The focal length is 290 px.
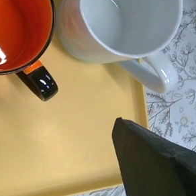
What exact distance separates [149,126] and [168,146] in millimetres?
233

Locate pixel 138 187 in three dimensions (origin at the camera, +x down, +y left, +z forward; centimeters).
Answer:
(3.6, -1.5, 12.1)

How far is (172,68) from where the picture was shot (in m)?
0.26

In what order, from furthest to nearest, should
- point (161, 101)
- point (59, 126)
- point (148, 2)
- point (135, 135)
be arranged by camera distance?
point (161, 101)
point (59, 126)
point (148, 2)
point (135, 135)

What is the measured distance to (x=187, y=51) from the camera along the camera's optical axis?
14.35 inches

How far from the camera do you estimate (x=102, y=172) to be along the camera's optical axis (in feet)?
1.06

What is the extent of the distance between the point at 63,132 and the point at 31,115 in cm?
3.9

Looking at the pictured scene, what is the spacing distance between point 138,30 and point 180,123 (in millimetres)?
131

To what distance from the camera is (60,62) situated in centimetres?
30.1

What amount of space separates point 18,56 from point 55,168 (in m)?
0.12

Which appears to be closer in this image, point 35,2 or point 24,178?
point 35,2

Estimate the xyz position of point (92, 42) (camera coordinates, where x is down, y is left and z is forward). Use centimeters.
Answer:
(-4.3, 0.5, 22.7)

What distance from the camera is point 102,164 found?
1.056 feet

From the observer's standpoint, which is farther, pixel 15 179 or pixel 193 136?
pixel 193 136

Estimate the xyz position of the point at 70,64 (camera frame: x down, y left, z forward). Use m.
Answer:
(-0.035, 0.030, 0.305)

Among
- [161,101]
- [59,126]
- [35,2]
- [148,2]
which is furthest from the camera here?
[161,101]

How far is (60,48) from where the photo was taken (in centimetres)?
30.1

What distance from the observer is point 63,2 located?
26.2cm

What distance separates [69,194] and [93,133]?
68 mm

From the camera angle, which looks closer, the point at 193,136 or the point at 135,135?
the point at 135,135

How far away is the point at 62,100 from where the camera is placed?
0.30 metres

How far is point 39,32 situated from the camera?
0.773ft

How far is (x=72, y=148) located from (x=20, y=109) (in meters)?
0.07
